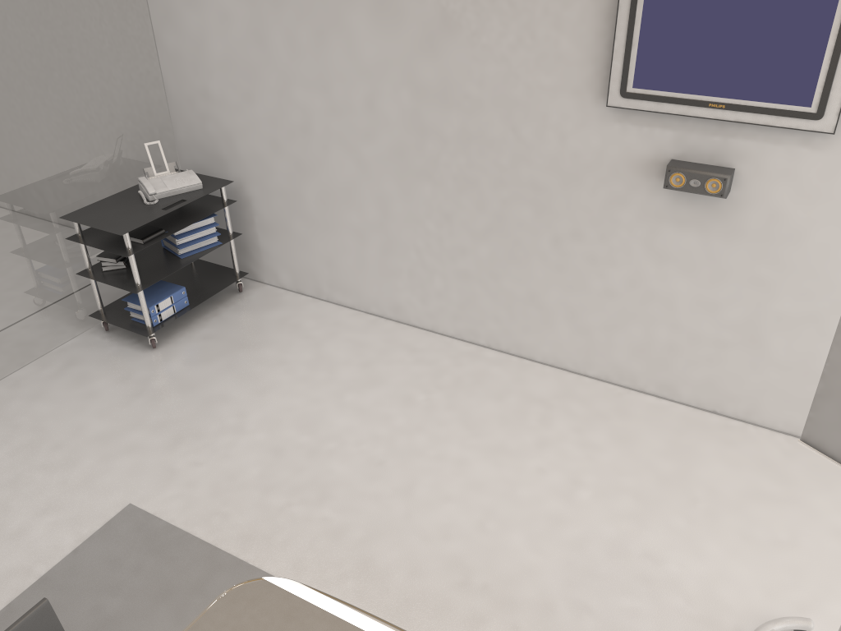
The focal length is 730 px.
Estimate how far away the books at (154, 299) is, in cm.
491.3
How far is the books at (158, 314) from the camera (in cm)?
495.1
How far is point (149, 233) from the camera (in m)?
4.62
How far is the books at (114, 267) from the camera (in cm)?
487.2
